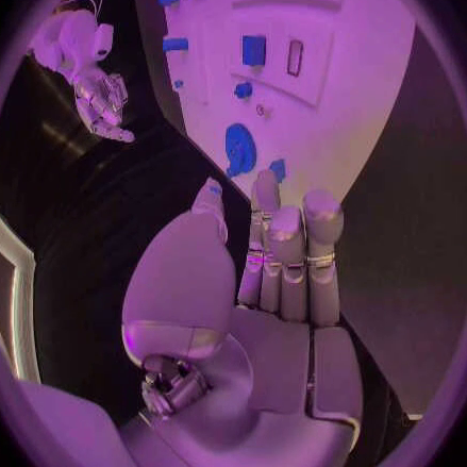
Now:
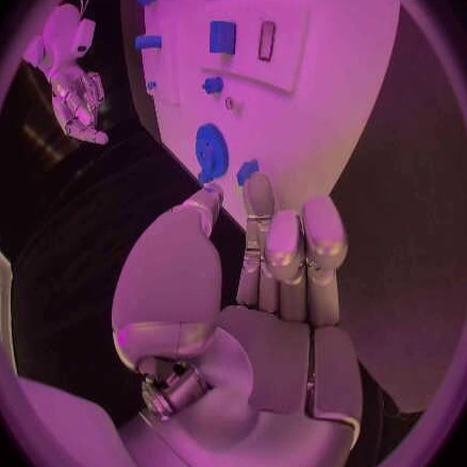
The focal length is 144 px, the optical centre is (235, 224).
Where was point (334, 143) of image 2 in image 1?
[352, 151]
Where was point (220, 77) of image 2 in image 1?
[250, 82]
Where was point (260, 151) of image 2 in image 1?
[287, 153]
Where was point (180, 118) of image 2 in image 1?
[208, 116]
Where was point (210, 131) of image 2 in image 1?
[239, 131]
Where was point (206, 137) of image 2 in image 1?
[236, 136]
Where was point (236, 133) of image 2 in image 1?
[265, 135]
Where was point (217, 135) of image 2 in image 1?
[247, 135]
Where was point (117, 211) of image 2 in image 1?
[142, 201]
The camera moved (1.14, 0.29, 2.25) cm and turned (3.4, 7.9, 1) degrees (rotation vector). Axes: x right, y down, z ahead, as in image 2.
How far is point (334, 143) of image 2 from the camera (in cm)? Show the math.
Same point in image 1: (352, 151)
Lens distortion: too large to triangulate
Depth by eye ≈ 8.5 cm
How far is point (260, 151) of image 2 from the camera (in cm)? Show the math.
Same point in image 1: (287, 153)
Lens distortion: too large to triangulate
Depth by eye ≈ 14.1 cm
